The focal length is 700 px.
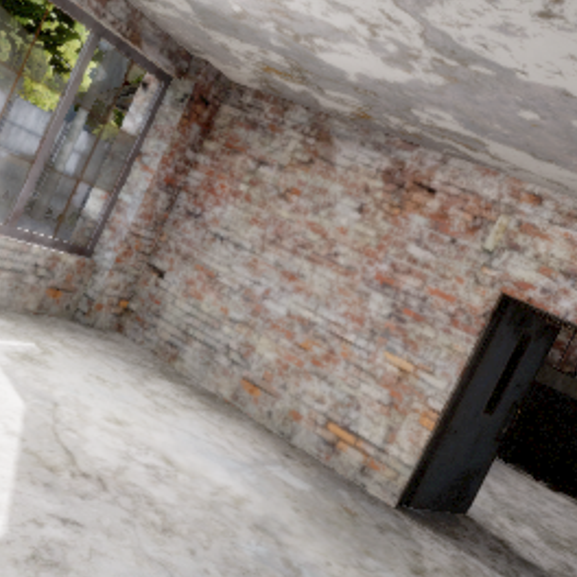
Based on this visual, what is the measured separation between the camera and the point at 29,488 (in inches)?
143

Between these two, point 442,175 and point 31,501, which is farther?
point 442,175

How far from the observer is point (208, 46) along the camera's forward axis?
6.73 metres

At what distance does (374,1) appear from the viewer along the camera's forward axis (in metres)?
3.95

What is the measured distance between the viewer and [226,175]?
306 inches

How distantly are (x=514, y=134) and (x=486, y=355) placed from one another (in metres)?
2.35

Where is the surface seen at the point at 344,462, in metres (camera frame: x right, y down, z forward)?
(0.49, 1.64, 6.93)

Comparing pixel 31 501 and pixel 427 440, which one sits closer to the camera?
pixel 31 501

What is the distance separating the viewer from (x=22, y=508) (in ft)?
11.2

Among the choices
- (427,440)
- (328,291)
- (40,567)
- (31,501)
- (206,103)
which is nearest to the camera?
(40,567)

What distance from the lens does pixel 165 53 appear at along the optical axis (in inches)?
277

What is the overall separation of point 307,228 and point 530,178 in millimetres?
2152

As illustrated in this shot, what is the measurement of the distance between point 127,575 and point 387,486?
3.82 metres

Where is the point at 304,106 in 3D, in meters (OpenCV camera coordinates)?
(0.14, -1.98, 7.53)

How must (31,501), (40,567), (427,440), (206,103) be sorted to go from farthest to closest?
(206,103) > (427,440) > (31,501) > (40,567)

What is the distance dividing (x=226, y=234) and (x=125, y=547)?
4539 millimetres

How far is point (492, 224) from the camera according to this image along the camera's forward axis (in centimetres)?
670

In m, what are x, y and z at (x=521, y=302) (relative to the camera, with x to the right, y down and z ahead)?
(2.07, 0.11, 6.73)

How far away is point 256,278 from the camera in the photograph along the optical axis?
750 cm

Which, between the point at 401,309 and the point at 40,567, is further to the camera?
the point at 401,309

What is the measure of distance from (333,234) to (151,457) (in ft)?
10.6

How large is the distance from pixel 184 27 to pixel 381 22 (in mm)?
2752

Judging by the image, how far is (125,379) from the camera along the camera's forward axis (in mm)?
6414
